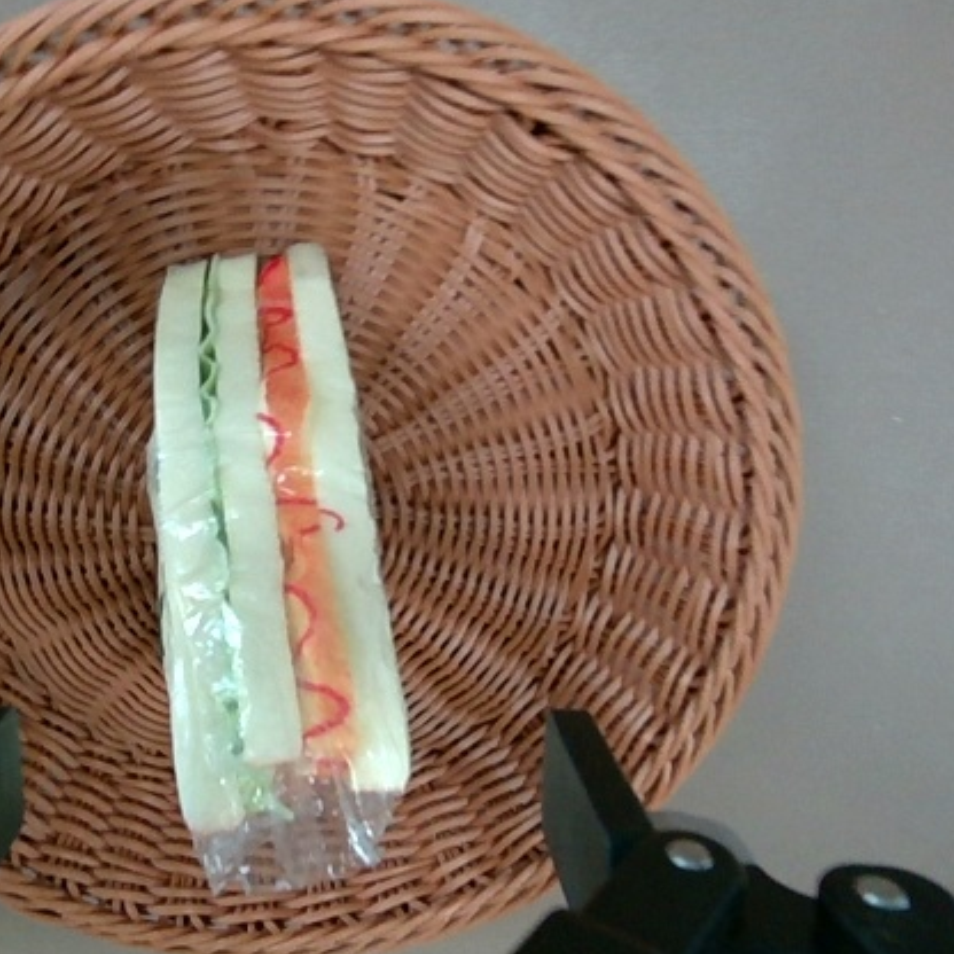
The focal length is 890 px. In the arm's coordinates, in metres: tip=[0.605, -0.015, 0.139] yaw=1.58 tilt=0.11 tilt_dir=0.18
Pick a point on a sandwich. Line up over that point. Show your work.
Sandwich: at (269, 576)
Where the gripper would land: (293, 661)
Gap right in the image ≈ -0.005 m
Gap up in the image ≈ 0.012 m
Image right, in the arm's axes = (cos(yaw), sin(yaw)) = (cos(1.58), sin(1.58)) = (-0.009, 1.000)
Image up, in the arm's axes = (-sin(yaw), cos(yaw)) = (-1.000, -0.009)
Move = gap right · image right + gap up · image up = -0.005 · (-0.009, 1.000) + 0.012 · (-1.000, -0.009) = (-0.012, -0.005) m
Target = tip + move = (0.605, -0.015) + (-0.012, -0.005) = (0.593, -0.020) m
Length of the move = √((-0.012)² + (-0.005)²) = 0.013 m
Lined up before the move (within 0.02 m)? 0.013 < 0.02, so yes
